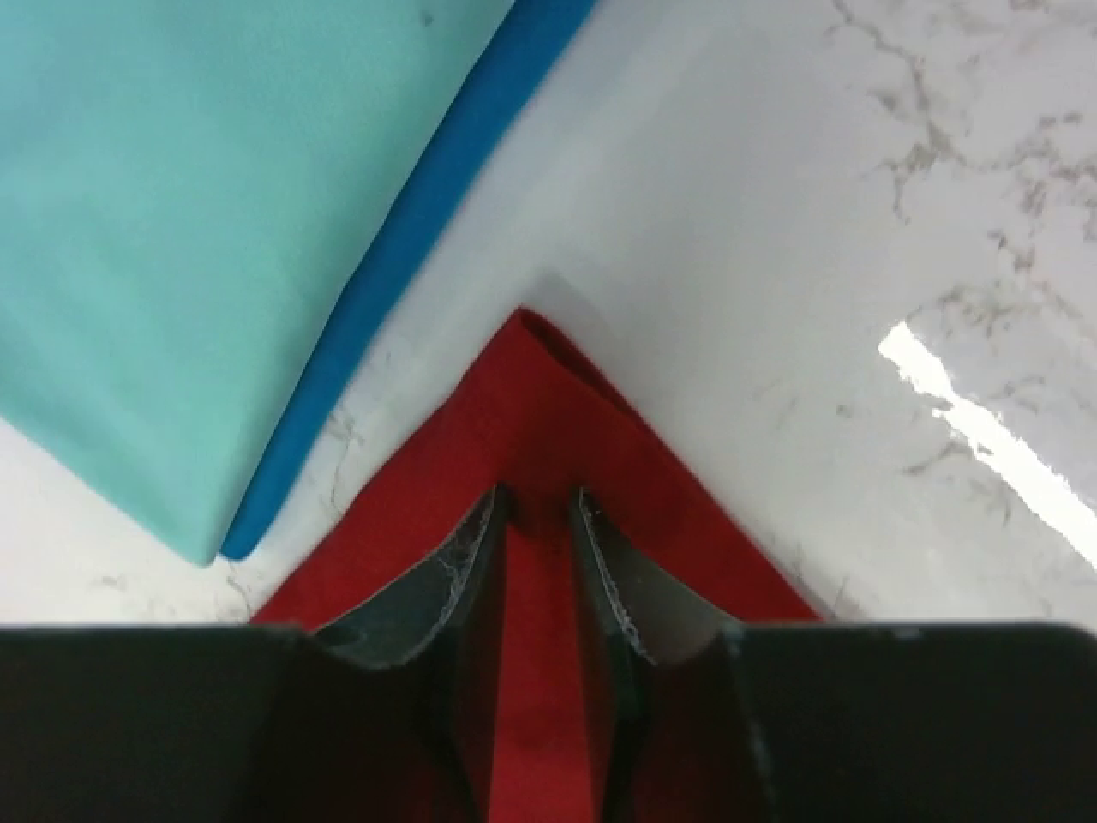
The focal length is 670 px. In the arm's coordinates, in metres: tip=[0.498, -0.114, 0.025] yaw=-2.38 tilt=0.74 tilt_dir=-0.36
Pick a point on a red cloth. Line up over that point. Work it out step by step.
Red cloth: at (532, 420)
Spot straight below the gripper: (548, 496)
Gap right in the image ≈ -0.003 m
Gap up in the image ≈ 0.018 m
Image right, in the arm's axes = (cos(yaw), sin(yaw)) = (cos(-2.38), sin(-2.38)) = (-0.724, -0.690)
Image up, in the arm's axes = (-sin(yaw), cos(yaw)) = (0.690, -0.724)
Move = gap right * image right + gap up * image up = -0.003 * (-0.724, -0.690) + 0.018 * (0.690, -0.724) = (0.015, -0.011) m
Goal = tip + move = (0.498, -0.114) + (0.015, -0.011) = (0.513, -0.125) m
Length of the move = sqrt(0.015^2 + (-0.011)^2) = 0.019 m
Already lined up (within 0.02 m)? 0.019 < 0.02, so yes
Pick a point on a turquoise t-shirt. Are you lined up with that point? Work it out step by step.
Turquoise t-shirt: at (208, 158)
Spot straight below the gripper: (548, 496)
Gap right in the image ≈ -0.053 m
Gap up in the image ≈ 0.072 m
Image right, in the arm's axes = (cos(yaw), sin(yaw)) = (cos(-2.38), sin(-2.38)) = (-0.724, -0.690)
Image up, in the arm's axes = (-sin(yaw), cos(yaw)) = (0.690, -0.724)
Move = gap right * image right + gap up * image up = -0.053 * (-0.724, -0.690) + 0.072 * (0.690, -0.724) = (0.088, -0.016) m
Goal = tip + move = (0.498, -0.114) + (0.088, -0.016) = (0.586, -0.130) m
Length of the move = sqrt(0.088^2 + (-0.016)^2) = 0.089 m
Lined up (within 0.02 m)? 0.089 >= 0.02, so no
